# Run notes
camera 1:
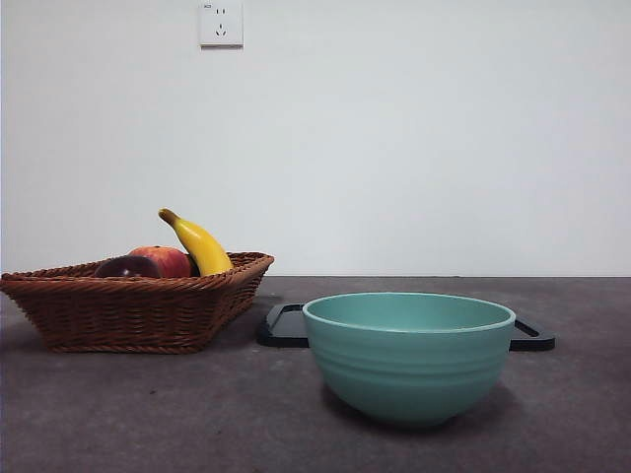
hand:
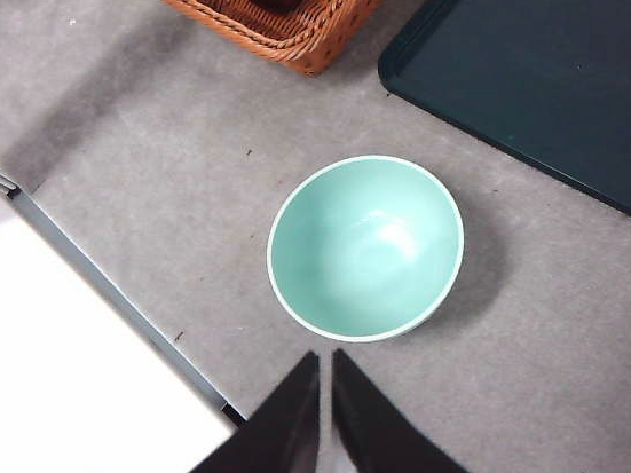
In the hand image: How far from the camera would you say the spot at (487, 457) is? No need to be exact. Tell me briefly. 29 cm or so.
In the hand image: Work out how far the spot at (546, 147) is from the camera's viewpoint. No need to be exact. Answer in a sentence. Its depth is about 35 cm.
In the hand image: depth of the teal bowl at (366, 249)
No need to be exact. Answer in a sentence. The teal bowl at (366, 249) sits about 36 cm away.
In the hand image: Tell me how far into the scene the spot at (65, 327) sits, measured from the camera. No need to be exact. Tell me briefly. About 42 cm.
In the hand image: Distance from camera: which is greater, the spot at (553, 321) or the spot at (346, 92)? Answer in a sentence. The spot at (346, 92) is further away.
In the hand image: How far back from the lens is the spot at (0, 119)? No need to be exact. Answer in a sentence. The spot at (0, 119) sits about 55 cm away.
